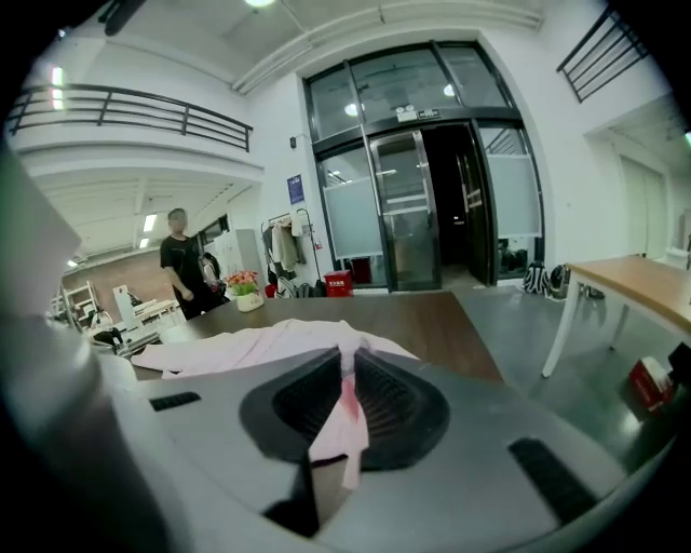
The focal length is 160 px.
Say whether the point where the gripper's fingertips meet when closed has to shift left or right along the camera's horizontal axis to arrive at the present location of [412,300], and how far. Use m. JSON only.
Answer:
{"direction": "right", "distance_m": 0.237}

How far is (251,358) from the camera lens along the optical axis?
1.122 feet

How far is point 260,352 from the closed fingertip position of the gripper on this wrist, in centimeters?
36.9

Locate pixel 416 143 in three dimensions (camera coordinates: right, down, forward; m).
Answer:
(0.997, -1.857, 1.919)

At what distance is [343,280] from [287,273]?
1.114 meters

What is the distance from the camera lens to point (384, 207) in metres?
2.367

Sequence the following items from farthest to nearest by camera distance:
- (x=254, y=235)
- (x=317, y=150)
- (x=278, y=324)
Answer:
(x=254, y=235) > (x=317, y=150) > (x=278, y=324)

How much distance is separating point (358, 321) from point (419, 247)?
218.5cm

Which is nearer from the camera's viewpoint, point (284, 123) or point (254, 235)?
point (284, 123)

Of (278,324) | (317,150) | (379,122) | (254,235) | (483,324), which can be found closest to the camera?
(278,324)

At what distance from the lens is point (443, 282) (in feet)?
8.408

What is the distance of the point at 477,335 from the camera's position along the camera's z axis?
29.6cm

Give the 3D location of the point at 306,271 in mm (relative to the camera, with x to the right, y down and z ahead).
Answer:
(-725, 20, 2786)

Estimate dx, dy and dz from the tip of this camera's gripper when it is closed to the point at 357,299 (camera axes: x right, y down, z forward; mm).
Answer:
(48, 64, 540)

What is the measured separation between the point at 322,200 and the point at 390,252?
57.31 inches

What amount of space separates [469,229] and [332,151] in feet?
8.891

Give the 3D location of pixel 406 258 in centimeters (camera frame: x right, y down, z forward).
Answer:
(91.3, -18.3, 244.8)

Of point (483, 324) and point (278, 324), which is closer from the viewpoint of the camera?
point (278, 324)

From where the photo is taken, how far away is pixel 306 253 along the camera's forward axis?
2.691 m

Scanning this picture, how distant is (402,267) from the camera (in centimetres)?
250.9

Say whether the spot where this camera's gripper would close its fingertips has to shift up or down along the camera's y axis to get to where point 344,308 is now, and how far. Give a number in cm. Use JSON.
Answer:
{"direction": "down", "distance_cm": 8.6}

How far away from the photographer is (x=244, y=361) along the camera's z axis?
32.9 centimetres

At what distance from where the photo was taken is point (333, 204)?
269.4 cm

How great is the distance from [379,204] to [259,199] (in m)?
2.272

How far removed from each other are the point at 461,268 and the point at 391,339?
3.178 meters

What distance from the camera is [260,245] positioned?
3.085 m
